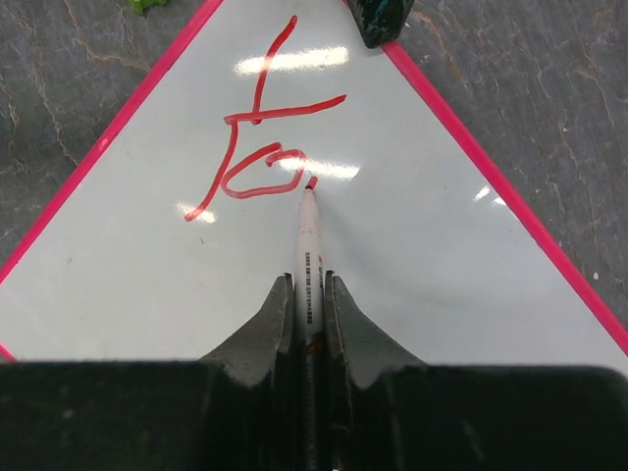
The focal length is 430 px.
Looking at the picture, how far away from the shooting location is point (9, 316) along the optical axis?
0.253 m

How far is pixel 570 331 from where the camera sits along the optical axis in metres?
0.177

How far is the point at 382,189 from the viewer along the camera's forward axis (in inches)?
6.85

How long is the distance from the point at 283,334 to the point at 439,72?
393 mm

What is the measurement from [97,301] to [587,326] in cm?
23.8

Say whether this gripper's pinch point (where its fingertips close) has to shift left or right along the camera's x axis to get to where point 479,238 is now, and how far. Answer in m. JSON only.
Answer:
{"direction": "right", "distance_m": 0.068}

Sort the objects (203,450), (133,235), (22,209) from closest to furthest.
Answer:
(203,450), (133,235), (22,209)

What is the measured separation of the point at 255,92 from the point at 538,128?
0.372 meters

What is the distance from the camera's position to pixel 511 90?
17.05 inches

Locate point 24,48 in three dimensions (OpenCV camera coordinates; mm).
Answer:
(-219, -141, 319)

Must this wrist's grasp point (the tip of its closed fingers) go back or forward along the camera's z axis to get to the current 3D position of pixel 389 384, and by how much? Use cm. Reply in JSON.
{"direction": "back", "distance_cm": 11.7}

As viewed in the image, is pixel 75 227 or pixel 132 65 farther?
pixel 132 65

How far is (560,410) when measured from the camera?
0.031 metres

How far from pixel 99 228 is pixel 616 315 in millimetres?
492

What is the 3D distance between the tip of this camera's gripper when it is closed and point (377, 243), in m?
0.046

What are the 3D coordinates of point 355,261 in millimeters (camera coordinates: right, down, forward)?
(19, 12, 189)

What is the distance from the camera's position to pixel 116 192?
21.0 cm

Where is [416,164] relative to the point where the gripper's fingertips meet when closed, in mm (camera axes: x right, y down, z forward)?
(41, -45, 18)

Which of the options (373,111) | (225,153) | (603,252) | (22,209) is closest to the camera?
(373,111)

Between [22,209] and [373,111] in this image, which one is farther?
[22,209]

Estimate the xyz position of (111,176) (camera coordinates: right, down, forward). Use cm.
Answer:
(-10.0, -2.9, 20.9)

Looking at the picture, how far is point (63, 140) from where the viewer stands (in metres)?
0.320

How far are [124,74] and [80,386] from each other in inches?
14.16

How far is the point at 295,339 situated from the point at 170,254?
14.3 cm

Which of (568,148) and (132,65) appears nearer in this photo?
(132,65)

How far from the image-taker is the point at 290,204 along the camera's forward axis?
7.35 inches

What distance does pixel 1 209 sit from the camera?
1.002ft
